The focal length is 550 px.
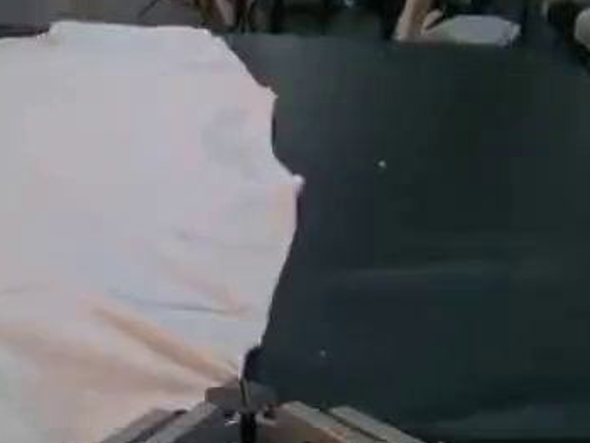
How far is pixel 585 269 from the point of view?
12.83 inches

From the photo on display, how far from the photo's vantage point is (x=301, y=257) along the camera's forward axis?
1.007 feet

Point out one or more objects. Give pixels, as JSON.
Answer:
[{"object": "sleeve", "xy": [26, 415]}]

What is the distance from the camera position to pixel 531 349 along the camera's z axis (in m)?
0.271

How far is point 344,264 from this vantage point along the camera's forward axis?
307mm

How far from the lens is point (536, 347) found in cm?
27.1

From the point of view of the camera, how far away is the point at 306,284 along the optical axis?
0.952 ft
